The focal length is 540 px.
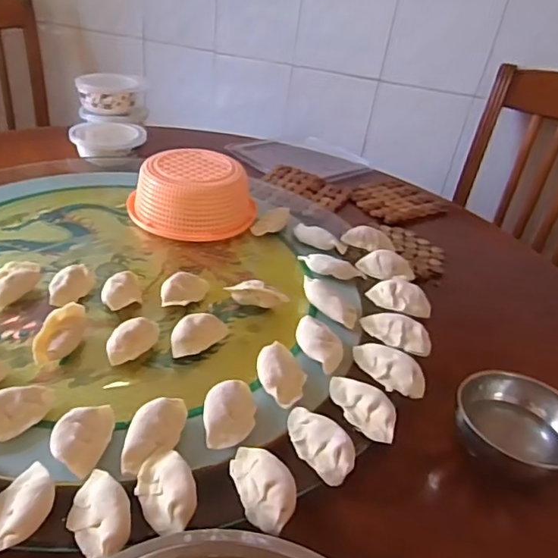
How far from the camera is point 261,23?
133.5 cm

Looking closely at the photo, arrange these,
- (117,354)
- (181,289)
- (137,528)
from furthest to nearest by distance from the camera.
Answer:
(181,289)
(117,354)
(137,528)

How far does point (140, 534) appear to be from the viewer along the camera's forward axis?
346 mm

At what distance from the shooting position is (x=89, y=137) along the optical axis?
1.009m

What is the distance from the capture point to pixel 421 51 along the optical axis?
1254mm

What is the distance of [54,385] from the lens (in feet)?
1.459

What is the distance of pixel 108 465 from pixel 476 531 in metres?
0.313

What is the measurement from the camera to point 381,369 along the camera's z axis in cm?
51.8

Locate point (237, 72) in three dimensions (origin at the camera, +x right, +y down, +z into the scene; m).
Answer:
(-0.114, -0.496, 1.405)

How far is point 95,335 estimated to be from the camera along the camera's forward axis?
51.3 cm

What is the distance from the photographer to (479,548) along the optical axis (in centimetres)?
45.2

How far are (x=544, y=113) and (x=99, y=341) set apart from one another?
1.032 m

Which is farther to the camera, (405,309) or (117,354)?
(405,309)

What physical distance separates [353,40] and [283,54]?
15.9 cm

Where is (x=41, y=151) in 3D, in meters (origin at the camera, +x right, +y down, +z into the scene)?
(-0.432, -0.226, 0.961)

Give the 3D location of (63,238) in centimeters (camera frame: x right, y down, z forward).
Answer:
(-27.1, -4.8, 65.5)

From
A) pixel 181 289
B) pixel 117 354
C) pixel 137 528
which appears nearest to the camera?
pixel 137 528

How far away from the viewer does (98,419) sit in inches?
16.09

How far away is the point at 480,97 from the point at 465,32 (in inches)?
5.00

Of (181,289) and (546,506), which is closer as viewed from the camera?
(546,506)

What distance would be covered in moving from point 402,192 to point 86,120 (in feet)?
1.902

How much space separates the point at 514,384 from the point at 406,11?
0.948 meters
